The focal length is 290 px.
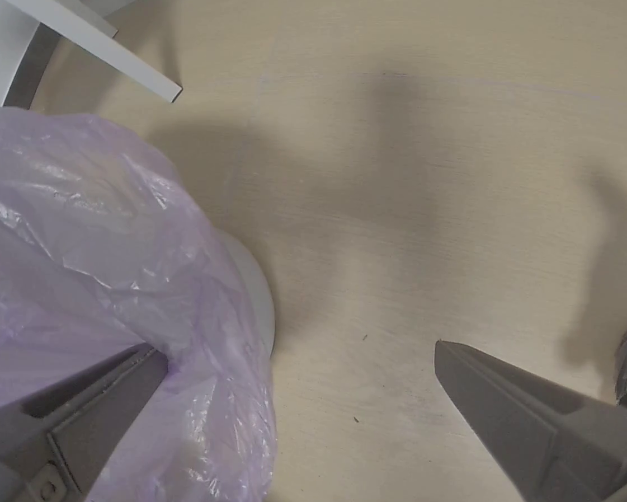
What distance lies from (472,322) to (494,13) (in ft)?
0.935

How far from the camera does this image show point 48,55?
2.001 feet

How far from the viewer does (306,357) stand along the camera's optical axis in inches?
9.99

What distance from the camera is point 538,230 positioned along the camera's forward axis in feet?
0.626

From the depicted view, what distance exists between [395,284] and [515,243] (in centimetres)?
9.9

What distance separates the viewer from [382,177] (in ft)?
0.780

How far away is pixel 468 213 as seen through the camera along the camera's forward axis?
0.212 m

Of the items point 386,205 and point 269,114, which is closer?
point 386,205

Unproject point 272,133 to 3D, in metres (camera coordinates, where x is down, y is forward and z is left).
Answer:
(-0.119, 0.279, 0.041)

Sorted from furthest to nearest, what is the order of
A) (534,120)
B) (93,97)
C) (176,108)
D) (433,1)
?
(93,97), (176,108), (433,1), (534,120)

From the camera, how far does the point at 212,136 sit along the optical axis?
1.007ft

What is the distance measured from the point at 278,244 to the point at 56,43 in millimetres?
1159

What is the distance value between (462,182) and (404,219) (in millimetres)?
55

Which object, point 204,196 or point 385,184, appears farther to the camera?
point 204,196

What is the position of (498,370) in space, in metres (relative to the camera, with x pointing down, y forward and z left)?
(0.033, 0.069, -0.049)

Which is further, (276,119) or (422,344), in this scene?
(276,119)

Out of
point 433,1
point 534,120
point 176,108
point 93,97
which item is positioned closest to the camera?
point 534,120

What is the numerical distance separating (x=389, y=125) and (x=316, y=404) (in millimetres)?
253

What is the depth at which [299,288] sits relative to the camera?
10.23 inches

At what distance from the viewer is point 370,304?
23.7cm

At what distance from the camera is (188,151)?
317 mm

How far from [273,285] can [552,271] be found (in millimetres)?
232

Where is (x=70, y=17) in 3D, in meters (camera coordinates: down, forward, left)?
(-0.224, 0.171, 0.245)
